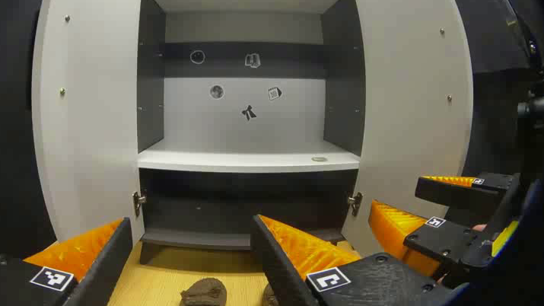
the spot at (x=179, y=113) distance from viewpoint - 0.617 m
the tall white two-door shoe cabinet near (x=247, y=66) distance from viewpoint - 0.641 m
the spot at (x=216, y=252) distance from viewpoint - 0.568 m
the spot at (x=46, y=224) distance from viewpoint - 0.592 m
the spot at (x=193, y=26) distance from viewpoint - 0.576 m
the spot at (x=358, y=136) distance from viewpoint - 0.501 m
